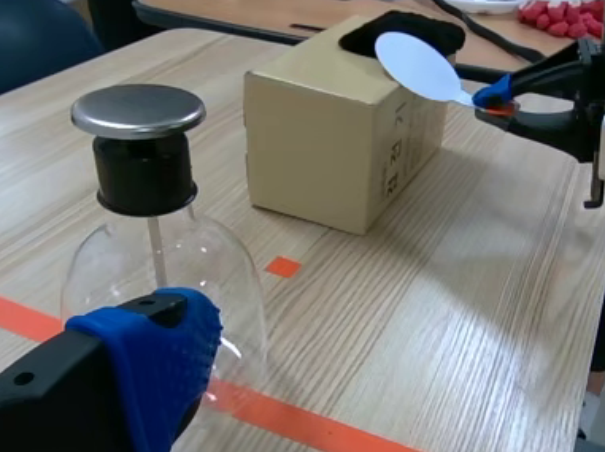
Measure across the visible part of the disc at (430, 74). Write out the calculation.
Real size ≈ 8.4 cm
Edges: (376, 38), (472, 103)
Size in the image = √((472 − 376)² + (103 − 38)²) = 116 px
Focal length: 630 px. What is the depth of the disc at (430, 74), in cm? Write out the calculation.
Depth = focal length × real size ÷ size in the image = 630 × 8.4 ÷ 116 = 45.6 cm
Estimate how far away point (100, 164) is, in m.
0.241
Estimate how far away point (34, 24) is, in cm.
67.9
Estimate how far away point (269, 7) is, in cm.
91.3
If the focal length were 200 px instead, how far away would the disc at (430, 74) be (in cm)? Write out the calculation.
Depth = focal length × real size ÷ size in the image = 200 × 8.4 ÷ 116 = 14.5 cm
